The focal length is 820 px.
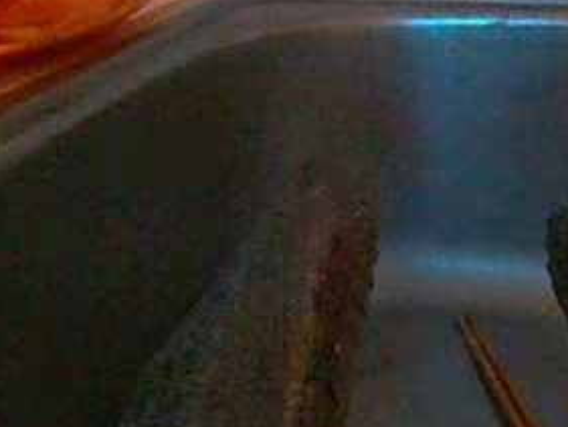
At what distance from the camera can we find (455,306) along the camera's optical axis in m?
0.46

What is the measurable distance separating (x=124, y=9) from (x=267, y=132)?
9.5 cm

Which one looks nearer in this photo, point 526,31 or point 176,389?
point 176,389

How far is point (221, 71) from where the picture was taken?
412 millimetres

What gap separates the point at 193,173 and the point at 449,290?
0.546ft

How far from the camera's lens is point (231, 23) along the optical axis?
1.470 feet

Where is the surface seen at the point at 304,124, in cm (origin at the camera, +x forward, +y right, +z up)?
(43.9, 1.1, 4.8)

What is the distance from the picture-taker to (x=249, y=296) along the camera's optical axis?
75mm

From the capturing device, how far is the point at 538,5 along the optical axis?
1.387 feet

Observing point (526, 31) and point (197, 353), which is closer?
point (197, 353)

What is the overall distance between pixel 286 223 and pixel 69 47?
1.113ft

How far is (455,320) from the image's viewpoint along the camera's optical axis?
45.2cm

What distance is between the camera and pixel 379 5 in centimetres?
45.1

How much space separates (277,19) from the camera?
44.8 centimetres

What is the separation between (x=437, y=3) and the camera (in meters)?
0.44

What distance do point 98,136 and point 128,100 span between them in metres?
0.03

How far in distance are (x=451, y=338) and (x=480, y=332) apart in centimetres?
1.6

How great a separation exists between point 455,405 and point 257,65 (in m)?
0.20

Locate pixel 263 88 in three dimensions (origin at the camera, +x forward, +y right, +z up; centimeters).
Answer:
(42.7, -1.0, 6.5)

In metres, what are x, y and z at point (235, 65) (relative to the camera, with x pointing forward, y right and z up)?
(0.419, -0.024, 0.075)
